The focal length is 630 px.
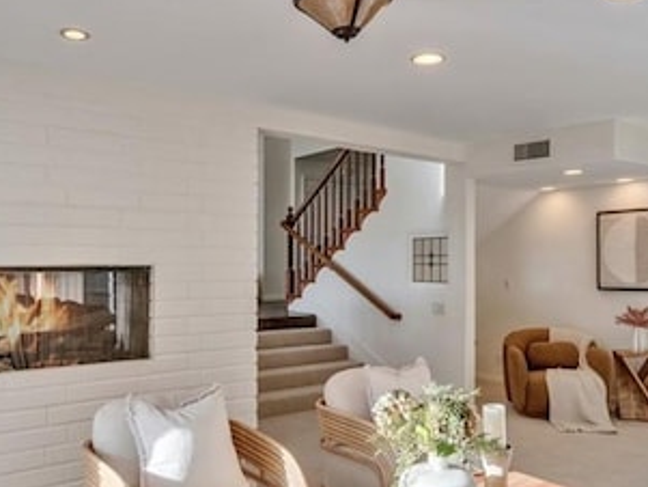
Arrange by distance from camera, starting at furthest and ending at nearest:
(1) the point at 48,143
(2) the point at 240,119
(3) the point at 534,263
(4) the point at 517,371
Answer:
(3) the point at 534,263, (4) the point at 517,371, (2) the point at 240,119, (1) the point at 48,143

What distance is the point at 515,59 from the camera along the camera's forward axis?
3349 mm

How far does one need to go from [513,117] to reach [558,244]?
2.42m

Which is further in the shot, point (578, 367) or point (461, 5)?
point (578, 367)

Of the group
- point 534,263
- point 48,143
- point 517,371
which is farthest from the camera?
point 534,263

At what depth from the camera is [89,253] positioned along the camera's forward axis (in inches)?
150

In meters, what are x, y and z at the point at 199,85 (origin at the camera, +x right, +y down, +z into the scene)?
(-0.77, -0.98, 3.99)

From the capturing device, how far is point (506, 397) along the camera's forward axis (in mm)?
6307

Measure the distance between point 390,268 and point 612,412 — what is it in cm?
269

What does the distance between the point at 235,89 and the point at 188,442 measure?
2361 mm

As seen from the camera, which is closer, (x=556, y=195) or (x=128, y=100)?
(x=128, y=100)

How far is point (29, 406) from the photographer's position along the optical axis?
3577 mm

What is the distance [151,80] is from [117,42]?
0.69 meters

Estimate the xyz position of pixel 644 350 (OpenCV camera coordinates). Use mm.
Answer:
(3000, 999, 5713)

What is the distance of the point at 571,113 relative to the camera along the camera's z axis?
449cm

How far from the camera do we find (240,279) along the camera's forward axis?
4.40 m

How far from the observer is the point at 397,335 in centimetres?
679

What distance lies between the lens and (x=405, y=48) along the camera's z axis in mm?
3230

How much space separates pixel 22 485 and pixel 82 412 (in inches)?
18.9

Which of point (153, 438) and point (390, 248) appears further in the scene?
point (390, 248)

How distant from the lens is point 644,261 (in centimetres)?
584

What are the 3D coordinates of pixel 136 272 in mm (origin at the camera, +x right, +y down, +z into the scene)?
(-1185, 191, 4070)

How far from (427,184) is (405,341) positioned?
170 centimetres
